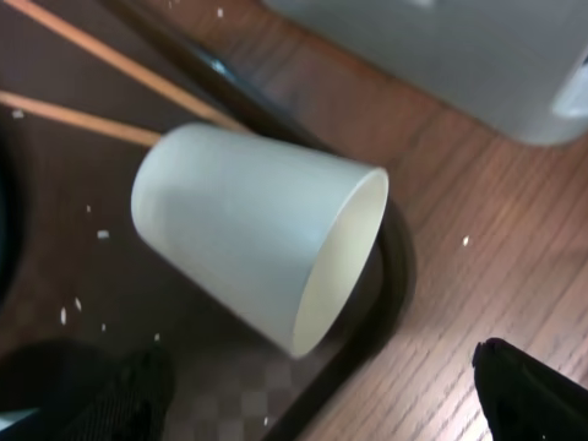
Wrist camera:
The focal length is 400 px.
1. tool tip to the brown tray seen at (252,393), distance please
About 107 mm.
